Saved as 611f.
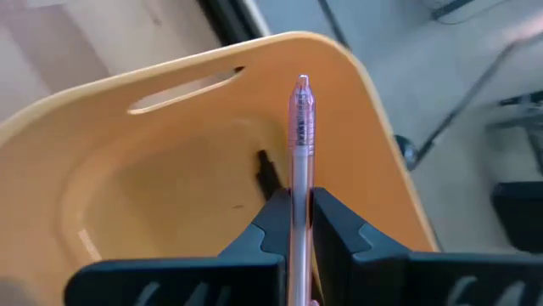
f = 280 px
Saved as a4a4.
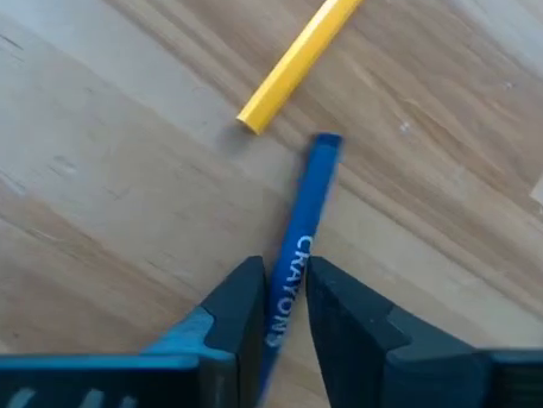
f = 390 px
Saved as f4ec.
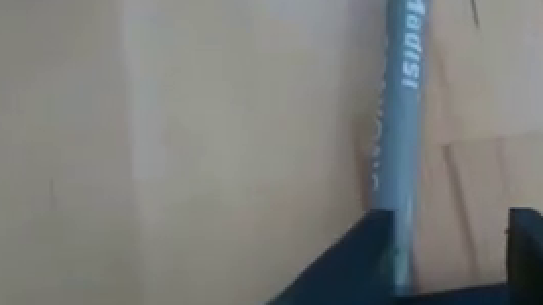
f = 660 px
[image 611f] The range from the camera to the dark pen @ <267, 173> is 7.0 inches.
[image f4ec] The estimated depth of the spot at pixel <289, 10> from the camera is 5.4 inches.
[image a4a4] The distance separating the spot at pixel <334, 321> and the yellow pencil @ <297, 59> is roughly 2.6 inches.
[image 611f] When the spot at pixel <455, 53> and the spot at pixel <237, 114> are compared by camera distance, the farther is the spot at pixel <455, 53>.
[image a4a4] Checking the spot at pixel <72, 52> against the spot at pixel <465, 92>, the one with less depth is the spot at pixel <72, 52>.
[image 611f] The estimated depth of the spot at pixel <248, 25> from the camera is 7.3 inches.
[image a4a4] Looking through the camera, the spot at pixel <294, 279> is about 4.0 inches away.
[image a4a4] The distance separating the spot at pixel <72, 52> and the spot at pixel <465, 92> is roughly 4.2 inches.
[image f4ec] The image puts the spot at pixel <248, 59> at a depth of 5.4 inches.
